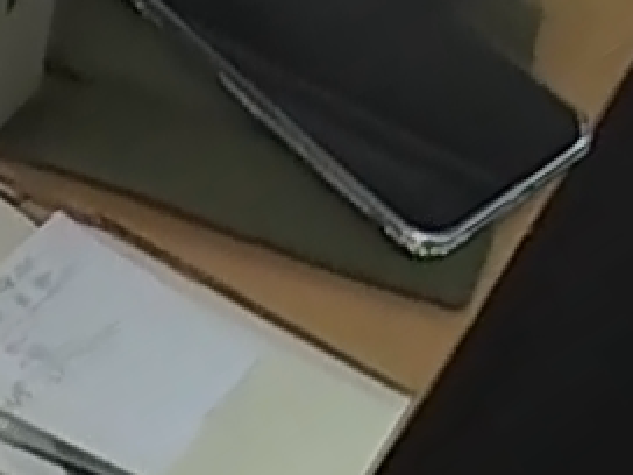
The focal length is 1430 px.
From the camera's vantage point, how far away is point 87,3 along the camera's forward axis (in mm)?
480

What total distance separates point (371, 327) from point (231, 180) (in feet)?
0.212

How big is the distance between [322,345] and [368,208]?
4.4 centimetres

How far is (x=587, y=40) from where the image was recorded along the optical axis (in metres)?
0.524

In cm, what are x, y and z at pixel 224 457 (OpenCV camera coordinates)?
(-2.5, 6.1, 39.5)

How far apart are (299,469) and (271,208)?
0.085 metres

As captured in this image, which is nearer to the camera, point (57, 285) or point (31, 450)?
point (31, 450)

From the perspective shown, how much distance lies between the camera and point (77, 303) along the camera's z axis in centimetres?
42.3

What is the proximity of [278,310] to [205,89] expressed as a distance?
8.2 centimetres

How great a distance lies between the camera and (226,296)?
1.399ft

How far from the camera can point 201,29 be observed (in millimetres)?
475

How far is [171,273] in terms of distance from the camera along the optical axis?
1.409 ft

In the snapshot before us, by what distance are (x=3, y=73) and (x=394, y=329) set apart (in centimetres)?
13.9

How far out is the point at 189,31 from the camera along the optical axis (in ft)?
1.554

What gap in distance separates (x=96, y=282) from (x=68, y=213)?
0.089 ft

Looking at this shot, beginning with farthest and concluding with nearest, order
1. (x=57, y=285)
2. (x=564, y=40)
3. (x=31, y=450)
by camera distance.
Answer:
1. (x=564, y=40)
2. (x=57, y=285)
3. (x=31, y=450)

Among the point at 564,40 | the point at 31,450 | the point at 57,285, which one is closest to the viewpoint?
the point at 31,450

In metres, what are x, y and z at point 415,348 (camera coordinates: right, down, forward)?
(0.029, 0.032, 0.420)

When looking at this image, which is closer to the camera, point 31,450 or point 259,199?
point 31,450

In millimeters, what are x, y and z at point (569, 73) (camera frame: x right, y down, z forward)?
(90, -59, 520)

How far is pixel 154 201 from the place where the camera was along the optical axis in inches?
17.51

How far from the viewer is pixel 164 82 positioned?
465 millimetres
